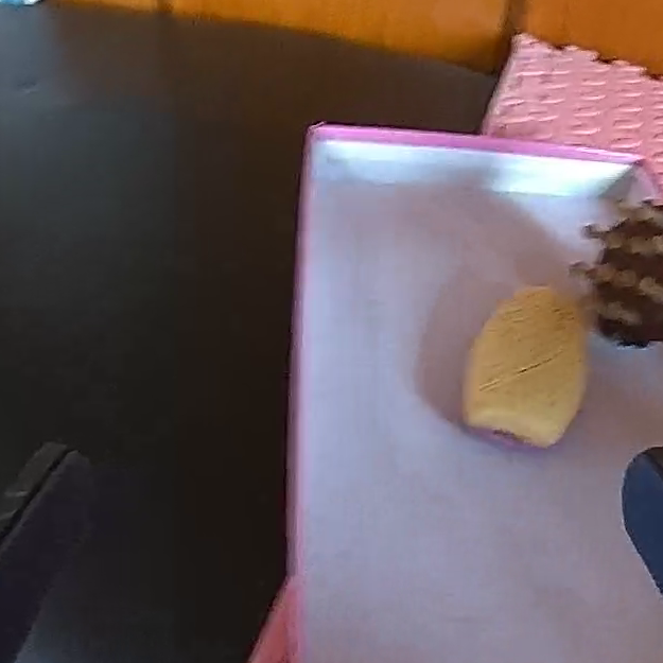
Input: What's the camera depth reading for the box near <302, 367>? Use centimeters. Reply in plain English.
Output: The camera is separated from the box near <302, 367> by 21.7 cm.
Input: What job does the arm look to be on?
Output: Probably picking or placing items in a box
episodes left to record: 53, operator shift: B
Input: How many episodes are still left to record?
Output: There are 53 episodes left to record.
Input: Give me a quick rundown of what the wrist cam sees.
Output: A shallow open box with a pale inside and pink edges sits on a dark surface. Inside it are a rounded yellow object and, at the right edge of the view, a spiky brown one that looks like a pine cone. Dark gripper fingers show at both sides, with a pink textured mat and orange-brown wood at the top.
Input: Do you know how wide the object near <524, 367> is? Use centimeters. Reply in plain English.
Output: Measured across, the object near <524, 367> comes to 4.4 cm.
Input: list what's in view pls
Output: An open pink-edged box, a rounded yellow object, a spiky brown object, a pink textured mat, a dark surface, some orange-brown wood and the gripper fingers.
